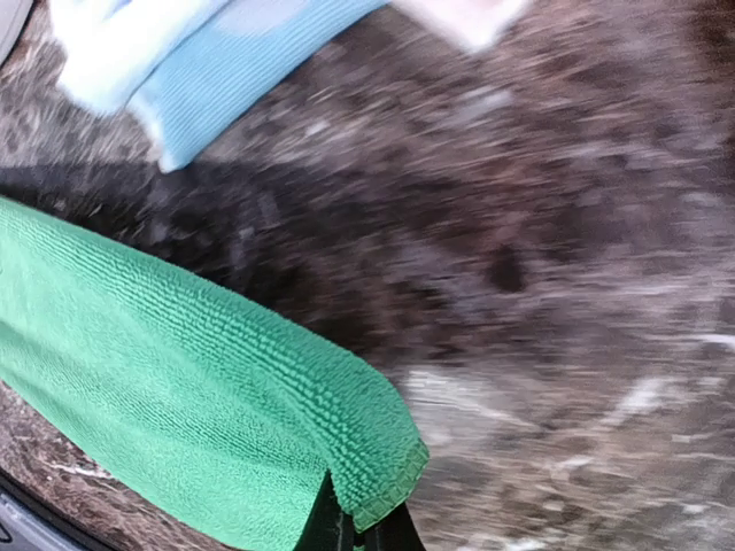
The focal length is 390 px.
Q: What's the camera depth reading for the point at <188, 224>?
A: 142 mm.
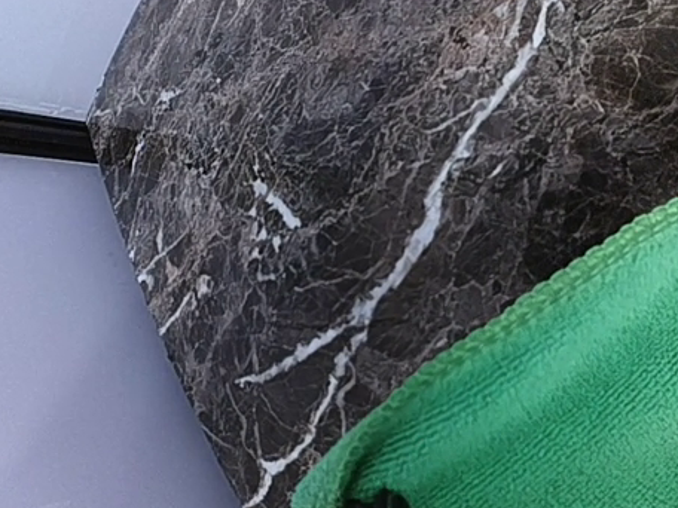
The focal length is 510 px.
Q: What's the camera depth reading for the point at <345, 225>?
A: 205 mm.
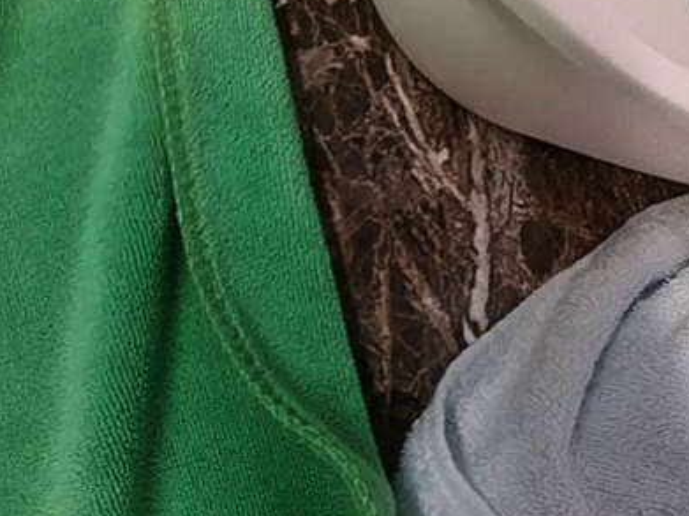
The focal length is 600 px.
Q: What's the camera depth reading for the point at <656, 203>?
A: 188 mm.
